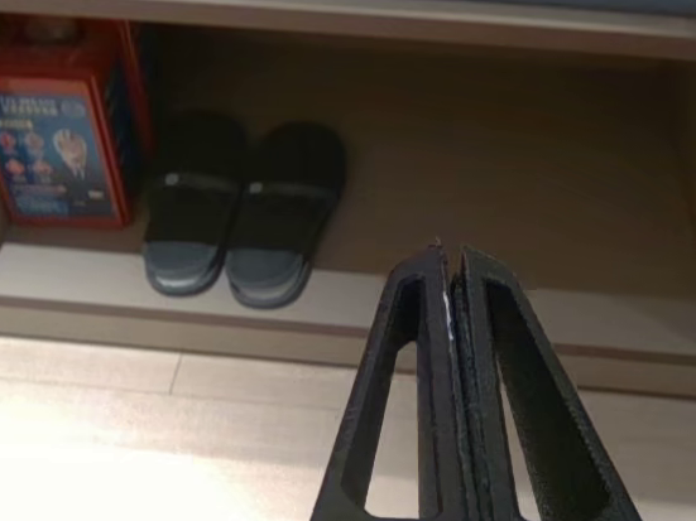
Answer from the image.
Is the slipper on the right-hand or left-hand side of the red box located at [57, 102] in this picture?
Right
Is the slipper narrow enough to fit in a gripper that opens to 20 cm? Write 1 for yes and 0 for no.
1
